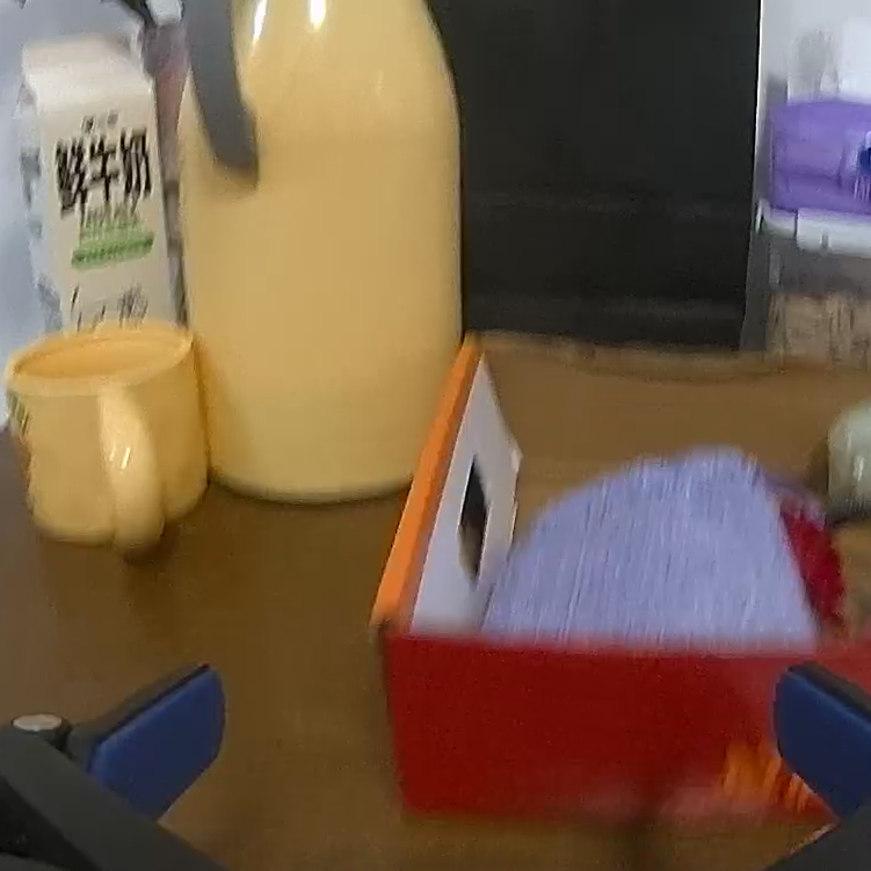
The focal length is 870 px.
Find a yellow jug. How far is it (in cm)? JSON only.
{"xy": [317, 128], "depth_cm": 34.6}
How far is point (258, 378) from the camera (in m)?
0.393
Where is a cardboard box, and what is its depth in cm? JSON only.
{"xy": [496, 731], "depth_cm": 21.3}
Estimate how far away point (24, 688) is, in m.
0.278
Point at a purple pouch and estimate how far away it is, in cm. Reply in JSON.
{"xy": [839, 154], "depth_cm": 45.6}
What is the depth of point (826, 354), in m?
0.505
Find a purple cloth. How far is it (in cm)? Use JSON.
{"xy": [665, 552], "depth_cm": 26.8}
